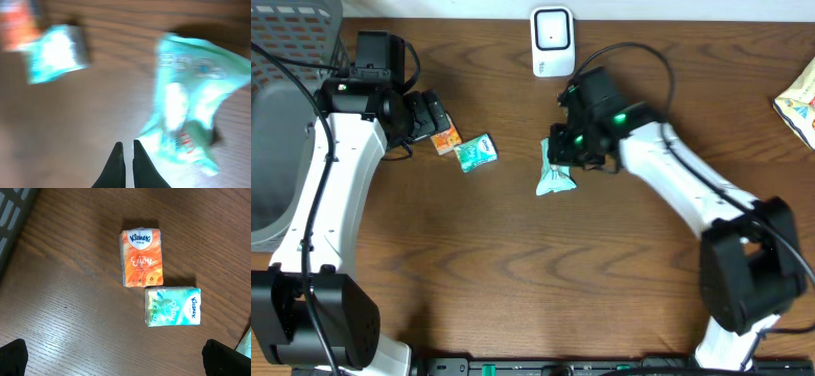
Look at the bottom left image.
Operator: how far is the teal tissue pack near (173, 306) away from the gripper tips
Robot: 16.5 cm
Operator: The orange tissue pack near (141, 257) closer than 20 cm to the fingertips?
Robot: yes
